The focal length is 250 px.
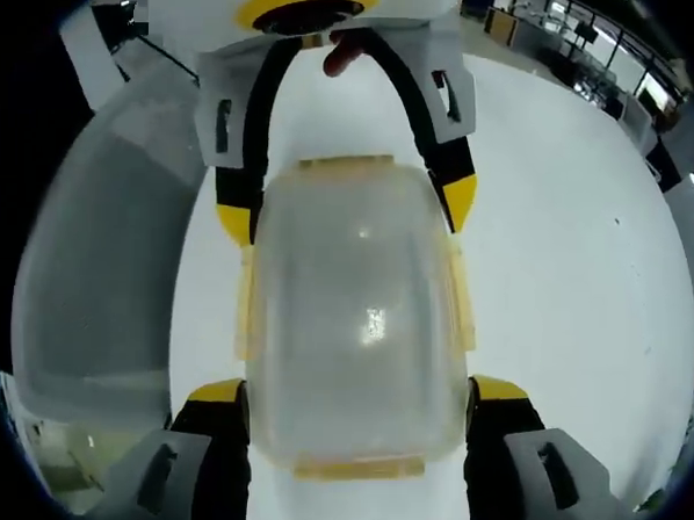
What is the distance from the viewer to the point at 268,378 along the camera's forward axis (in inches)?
4.79

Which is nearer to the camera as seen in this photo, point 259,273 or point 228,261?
point 259,273

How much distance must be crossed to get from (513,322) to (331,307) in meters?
0.157

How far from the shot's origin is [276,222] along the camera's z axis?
0.156 metres

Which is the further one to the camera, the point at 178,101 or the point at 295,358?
the point at 178,101

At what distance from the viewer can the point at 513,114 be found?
0.285 meters

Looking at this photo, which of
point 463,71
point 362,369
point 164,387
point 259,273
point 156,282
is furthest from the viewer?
point 156,282

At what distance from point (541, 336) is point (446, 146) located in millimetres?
187

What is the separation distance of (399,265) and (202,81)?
141 mm

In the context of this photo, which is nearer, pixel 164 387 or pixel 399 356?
pixel 399 356

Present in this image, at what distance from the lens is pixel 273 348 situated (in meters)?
0.129

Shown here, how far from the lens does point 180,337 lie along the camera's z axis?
185mm

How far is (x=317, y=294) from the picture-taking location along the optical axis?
140 millimetres

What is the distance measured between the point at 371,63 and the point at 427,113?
40.3 centimetres

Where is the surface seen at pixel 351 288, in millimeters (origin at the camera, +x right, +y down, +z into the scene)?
(2, 16, 140)

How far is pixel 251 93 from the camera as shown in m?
0.079

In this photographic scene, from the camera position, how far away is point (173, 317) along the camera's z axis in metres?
0.193

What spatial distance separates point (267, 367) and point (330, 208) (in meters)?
0.104

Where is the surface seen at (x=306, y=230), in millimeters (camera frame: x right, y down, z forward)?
(-25, -19, 152)

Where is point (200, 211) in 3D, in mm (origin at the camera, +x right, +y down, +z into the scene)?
(-164, -54, 236)

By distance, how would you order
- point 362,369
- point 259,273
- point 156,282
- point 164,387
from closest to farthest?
point 362,369 < point 259,273 < point 164,387 < point 156,282

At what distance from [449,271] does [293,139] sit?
9.22 inches

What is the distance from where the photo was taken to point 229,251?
214 millimetres
